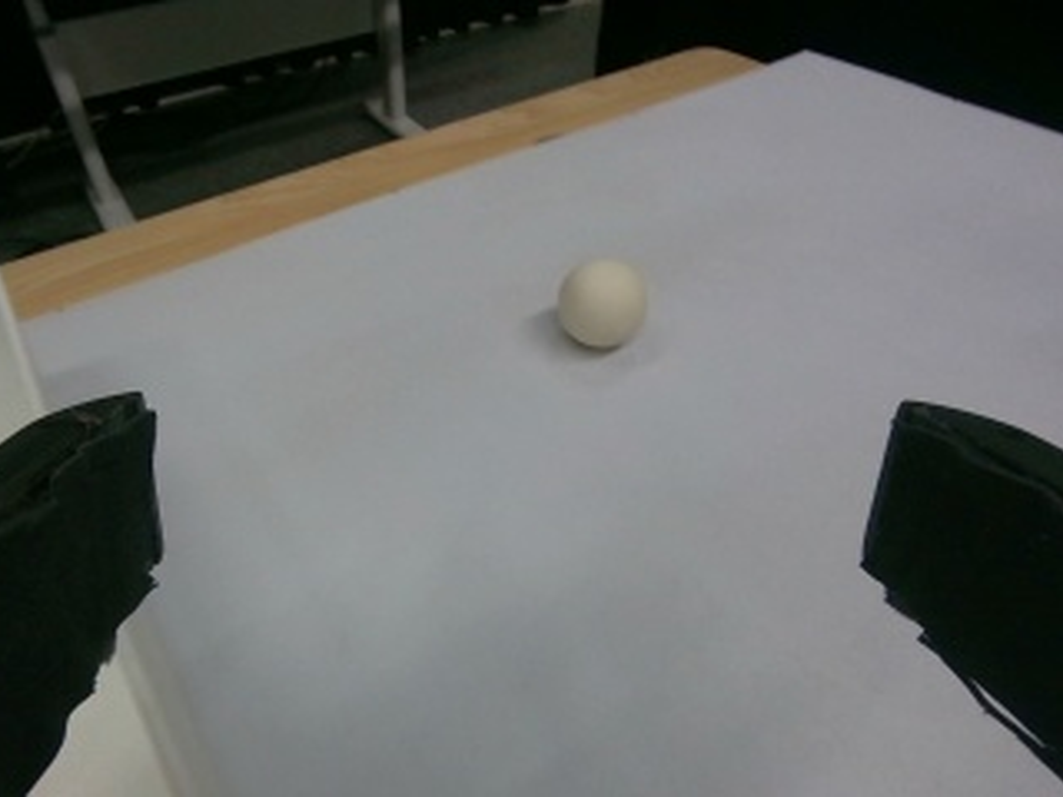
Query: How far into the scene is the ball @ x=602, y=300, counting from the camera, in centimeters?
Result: 30.9 cm
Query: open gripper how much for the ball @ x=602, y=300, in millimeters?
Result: 39 mm
